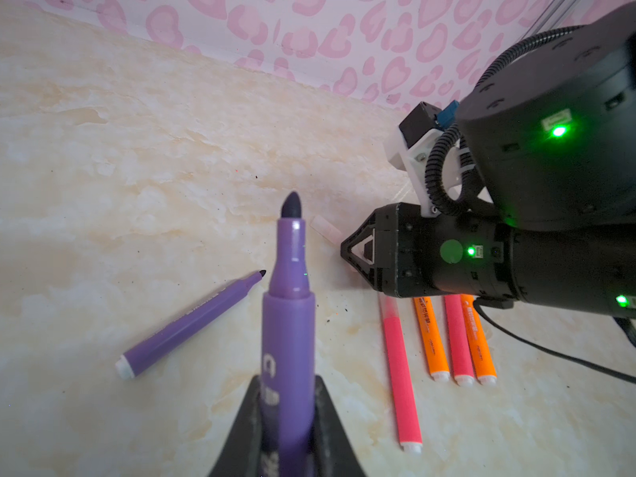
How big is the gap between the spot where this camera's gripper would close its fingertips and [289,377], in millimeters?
35

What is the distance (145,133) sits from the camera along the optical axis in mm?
278

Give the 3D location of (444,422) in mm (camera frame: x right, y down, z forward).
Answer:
(104, 145, 240)

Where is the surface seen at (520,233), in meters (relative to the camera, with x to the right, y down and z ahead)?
(0.111, -0.003, 0.164)

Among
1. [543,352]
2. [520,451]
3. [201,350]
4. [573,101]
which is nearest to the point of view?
[573,101]

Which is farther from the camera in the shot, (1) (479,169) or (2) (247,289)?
(2) (247,289)

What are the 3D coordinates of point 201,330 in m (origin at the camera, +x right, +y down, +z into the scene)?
(-0.088, 0.064, 0.189)

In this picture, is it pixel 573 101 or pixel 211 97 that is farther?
pixel 211 97

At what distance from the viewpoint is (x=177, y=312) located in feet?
0.62

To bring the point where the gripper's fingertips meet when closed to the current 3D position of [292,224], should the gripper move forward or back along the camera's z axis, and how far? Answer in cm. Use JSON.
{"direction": "back", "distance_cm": 2.6}

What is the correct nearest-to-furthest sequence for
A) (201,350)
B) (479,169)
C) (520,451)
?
1. (479,169)
2. (201,350)
3. (520,451)

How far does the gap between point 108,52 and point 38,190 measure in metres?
0.26

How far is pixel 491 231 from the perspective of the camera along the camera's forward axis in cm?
17.6

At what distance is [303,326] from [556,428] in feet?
1.19

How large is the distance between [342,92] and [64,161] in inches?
22.51

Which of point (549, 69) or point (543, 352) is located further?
point (543, 352)

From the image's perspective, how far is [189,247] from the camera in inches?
8.81

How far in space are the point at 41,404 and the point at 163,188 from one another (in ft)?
0.58

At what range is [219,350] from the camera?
0.616 feet

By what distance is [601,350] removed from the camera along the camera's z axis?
16.43 inches

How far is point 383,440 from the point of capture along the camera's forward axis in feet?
0.68

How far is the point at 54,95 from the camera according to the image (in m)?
0.25

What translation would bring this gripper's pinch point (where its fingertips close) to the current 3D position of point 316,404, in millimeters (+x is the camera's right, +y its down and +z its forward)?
(12, -10, -22)

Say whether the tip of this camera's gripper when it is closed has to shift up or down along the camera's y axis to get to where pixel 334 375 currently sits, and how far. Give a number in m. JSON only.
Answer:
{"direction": "down", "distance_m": 0.052}

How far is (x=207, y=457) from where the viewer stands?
15.1 centimetres

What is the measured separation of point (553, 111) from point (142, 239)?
257 millimetres

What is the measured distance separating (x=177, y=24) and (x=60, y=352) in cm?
50.2
